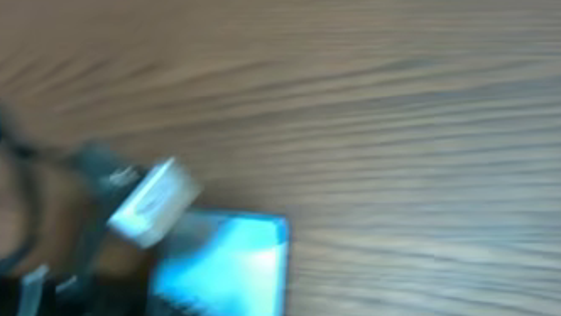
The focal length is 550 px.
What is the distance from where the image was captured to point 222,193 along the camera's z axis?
37.0cm

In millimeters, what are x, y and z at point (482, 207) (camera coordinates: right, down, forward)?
(123, 30, 322)

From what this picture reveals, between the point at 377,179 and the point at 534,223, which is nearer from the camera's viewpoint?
the point at 534,223

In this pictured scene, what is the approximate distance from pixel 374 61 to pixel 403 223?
113 mm

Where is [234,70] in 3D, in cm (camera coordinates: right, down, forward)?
(-3.2, -6.2, 39.8)

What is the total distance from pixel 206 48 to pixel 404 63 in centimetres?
14.5

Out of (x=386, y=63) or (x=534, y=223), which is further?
(x=386, y=63)

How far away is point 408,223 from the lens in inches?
13.05

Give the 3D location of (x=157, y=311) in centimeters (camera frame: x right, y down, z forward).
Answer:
(-5.6, 7.2, 25.8)

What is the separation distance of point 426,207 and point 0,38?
366 mm

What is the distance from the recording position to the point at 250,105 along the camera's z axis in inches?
15.17

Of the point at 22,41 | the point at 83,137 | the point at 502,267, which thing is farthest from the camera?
the point at 22,41

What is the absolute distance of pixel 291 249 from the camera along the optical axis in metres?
0.346

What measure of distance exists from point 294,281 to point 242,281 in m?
0.032

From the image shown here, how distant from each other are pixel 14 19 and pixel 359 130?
0.305m

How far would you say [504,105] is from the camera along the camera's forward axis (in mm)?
338

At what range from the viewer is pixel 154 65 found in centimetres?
41.8

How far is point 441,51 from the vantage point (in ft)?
1.182

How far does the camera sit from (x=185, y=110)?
39.9 cm

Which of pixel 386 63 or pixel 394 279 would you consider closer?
pixel 394 279

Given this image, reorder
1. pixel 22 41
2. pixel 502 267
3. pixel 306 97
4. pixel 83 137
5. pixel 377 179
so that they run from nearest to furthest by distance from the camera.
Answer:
pixel 502 267
pixel 377 179
pixel 306 97
pixel 83 137
pixel 22 41

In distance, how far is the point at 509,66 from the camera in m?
0.345

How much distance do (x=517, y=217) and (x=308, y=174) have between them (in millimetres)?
132
